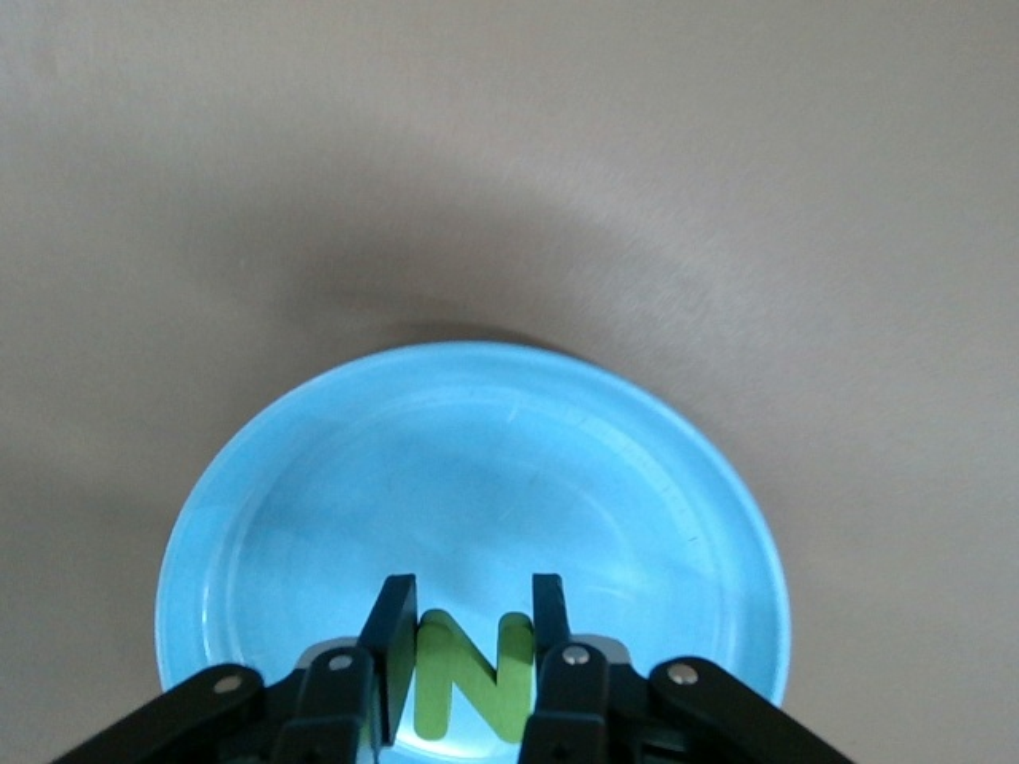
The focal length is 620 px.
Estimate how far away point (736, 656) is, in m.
0.200
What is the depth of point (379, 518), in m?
0.201
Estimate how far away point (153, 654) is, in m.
0.219
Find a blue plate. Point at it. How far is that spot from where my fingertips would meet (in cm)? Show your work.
Where the fingertips would meet: at (472, 608), depth ≈ 16.4 cm
Blue plate: at (465, 465), depth ≈ 19.8 cm
Forward = object depth - fingertip depth = 19.8 - 16.4 = 3.4 cm
Right of the fingertips ≈ -0.4 cm
Down from the fingertips ≈ -3.4 cm
Distance = √(forward² + right² + down²) = √(3.4² + (-0.4)² + (-3.4)²) = 4.8 cm
